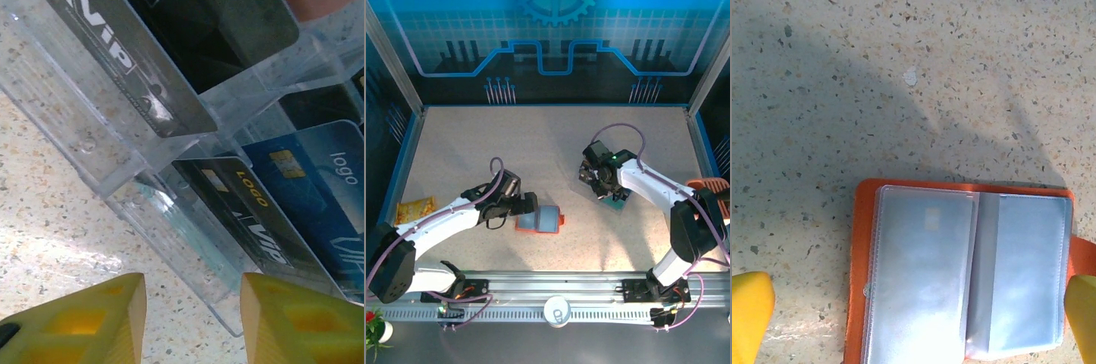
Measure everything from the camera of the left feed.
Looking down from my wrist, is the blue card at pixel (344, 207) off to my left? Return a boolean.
False
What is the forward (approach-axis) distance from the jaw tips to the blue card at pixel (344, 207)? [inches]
0.6 in.
